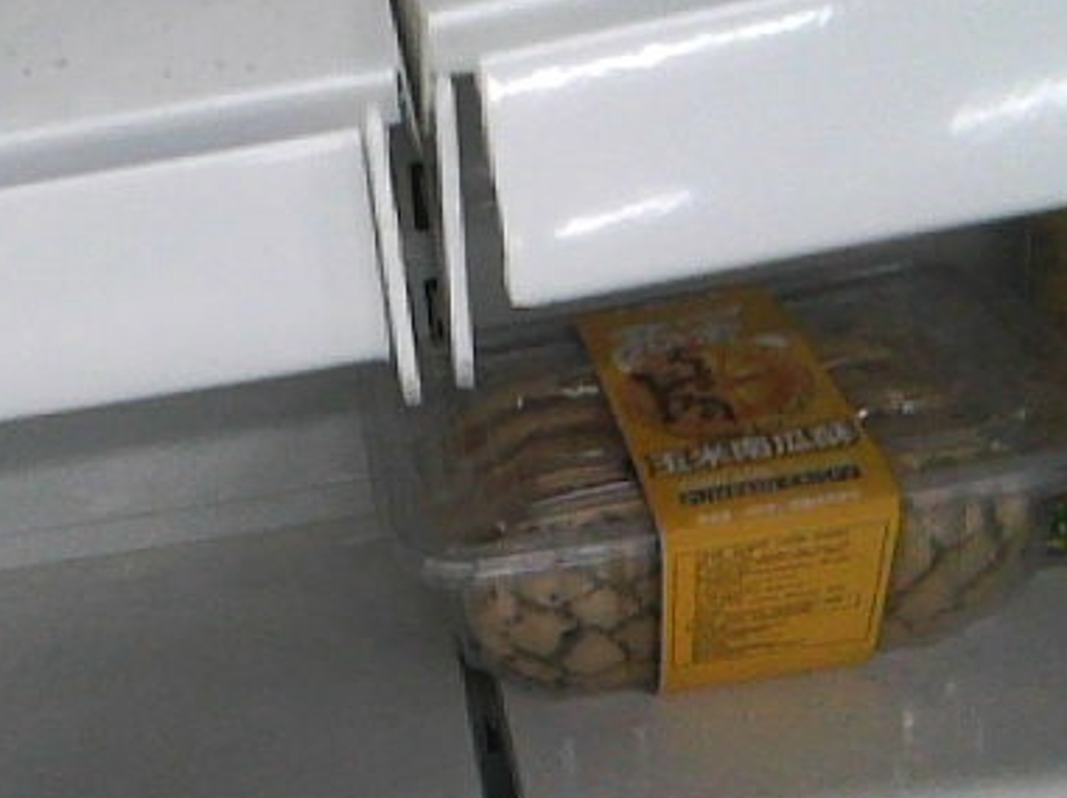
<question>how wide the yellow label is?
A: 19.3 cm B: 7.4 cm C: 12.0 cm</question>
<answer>B: 7.4 cm</answer>
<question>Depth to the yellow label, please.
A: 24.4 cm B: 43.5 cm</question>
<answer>B: 43.5 cm</answer>
